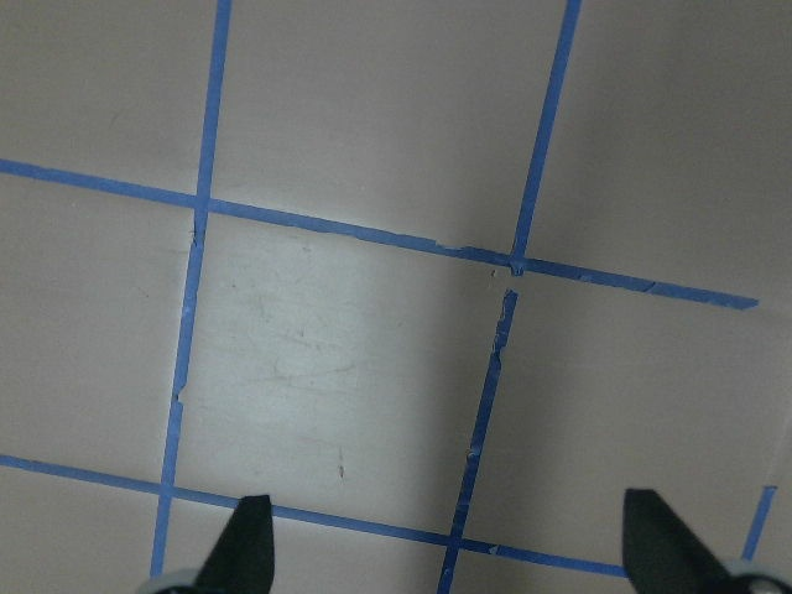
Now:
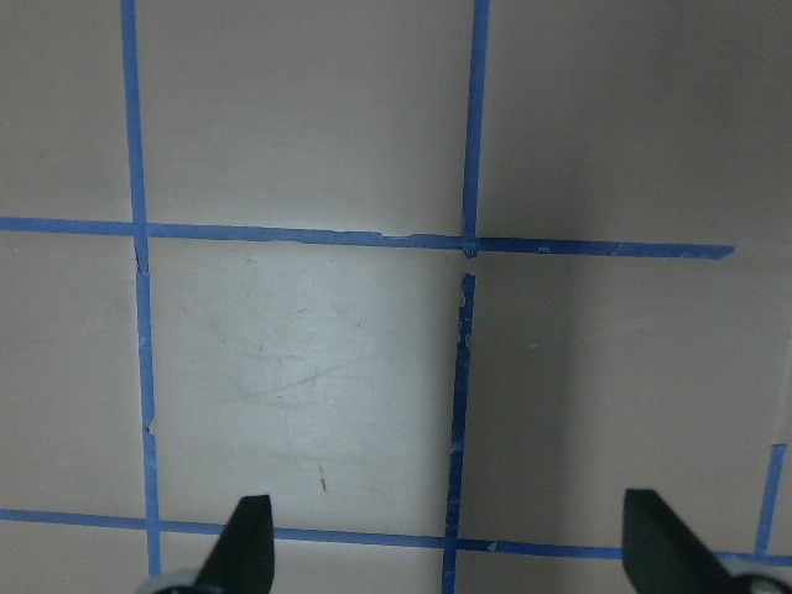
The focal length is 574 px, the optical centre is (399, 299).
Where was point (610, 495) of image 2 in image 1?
[609, 515]
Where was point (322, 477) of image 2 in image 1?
[341, 464]
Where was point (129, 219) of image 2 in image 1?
[193, 192]
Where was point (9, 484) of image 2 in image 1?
[27, 434]
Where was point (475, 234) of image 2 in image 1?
[524, 255]
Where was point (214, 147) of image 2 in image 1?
[289, 135]
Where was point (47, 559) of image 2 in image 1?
[53, 513]
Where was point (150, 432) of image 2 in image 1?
[179, 400]
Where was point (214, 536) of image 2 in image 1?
[224, 510]
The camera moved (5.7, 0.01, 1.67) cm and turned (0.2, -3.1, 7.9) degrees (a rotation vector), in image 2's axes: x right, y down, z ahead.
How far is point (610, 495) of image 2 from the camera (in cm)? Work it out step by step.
Same point in image 1: (609, 515)
Lens distortion: small
With the camera's turn undone = (609, 515) rotated by (-0.2, 3.1, -7.9) degrees = (674, 488)
Shift in x = 674 − 610 = 64 px
Pixels from centre = 674 − 399 = 275 px
Depth = (focal length × move right − pixels from centre × move ahead) / shift = (574 × 5.7 − 275 × 1.67) / 64 = (3271.8 − 459.25) / 64 = 2812.55 / 64 = 43.9 cm
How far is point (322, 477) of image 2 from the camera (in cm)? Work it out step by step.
Same point in image 1: (341, 464)
Lens distortion: small
With the camera's turn undone = (341, 464) rotated by (-0.2, 3.1, -7.9) degrees = (395, 470)
Shift in x = 395 − 322 = 73 px
Pixels from centre = 395 − 399 = -4 px
Depth = (focal length × move right − pixels from centre × move ahead) / shift = (574 × 5.7 − (-4) × 1.67) / 73 = (3271.8 − (-6.68)) / 73 = 3278.48 / 73 = 44.9 cm
